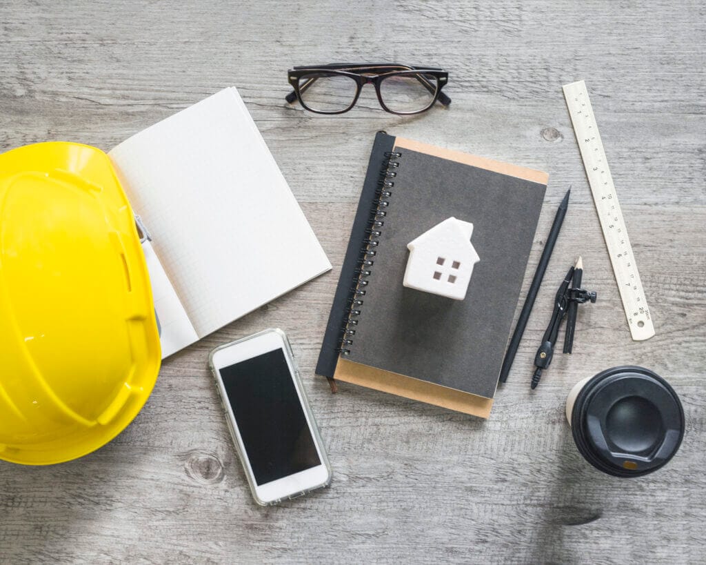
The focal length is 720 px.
Q1. Along whichever side is longest, how long is the smartphone in cm?
A1. around 13.5 cm

Q2. How much jaw opening does the phone case require in cm?
A2. around 6.7 cm

Q3. What is the direct line distance between the smartphone at <269, 417> and the wooden ruler at <608, 210> in cm?
A3. around 32.2 cm

Q4. I'm curious how long the wooden ruler is. In cm, please.
A4. around 21.7 cm

Q5. Give the depth of the wooden ruler relative to the camera. In cm, please.
A5. around 58.2 cm

Q6. gripper aperture needed for the wooden ruler in cm?
A6. around 1.6 cm

Q7. Roughly how long would you say the black spiral notebook at <418, 319> is in cm?
A7. around 19.9 cm

Q8. Ignore everything else; how wide is the black pencil at <533, 290> in cm?
A8. around 0.8 cm

